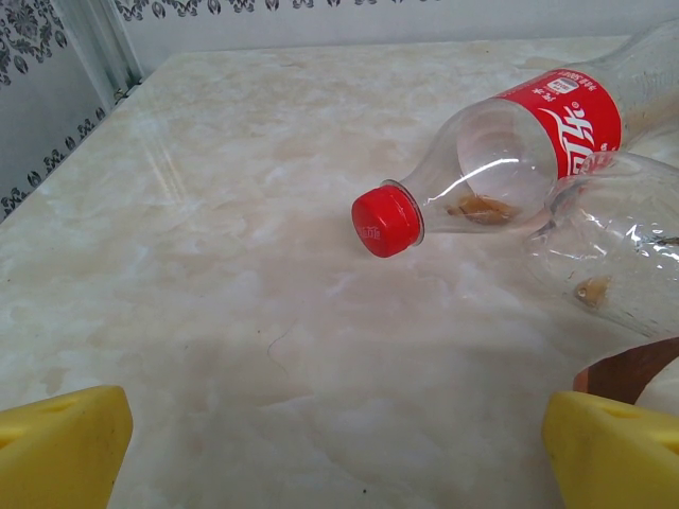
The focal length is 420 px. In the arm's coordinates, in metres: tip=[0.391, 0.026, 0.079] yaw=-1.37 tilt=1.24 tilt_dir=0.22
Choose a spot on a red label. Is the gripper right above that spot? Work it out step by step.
Red label: pixel (574, 108)
Spot straight below the gripper: (347, 497)
Offset right in the picture ≈ 0.108 m
Offset up in the picture ≈ 0.138 m
Picture right, in the arm's axes = (cos(yaw), sin(yaw)) = (cos(-1.37), sin(-1.37)) = (0.199, -0.980)
Picture up, in the arm's axes = (-sin(yaw), cos(yaw)) = (0.980, 0.199)
Move = offset right · picture right + offset up · picture up = 0.108 · (0.199, -0.980) + 0.138 · (0.980, 0.199) = (0.157, -0.078) m
Goal = tip + move = (0.391, 0.026) + (0.157, -0.078) = (0.548, -0.052) m
Distance to move = √(0.157² + (-0.078)²) = 0.175 m
Lined up (within 0.02 m)? 0.175 ≥ 0.02, so no
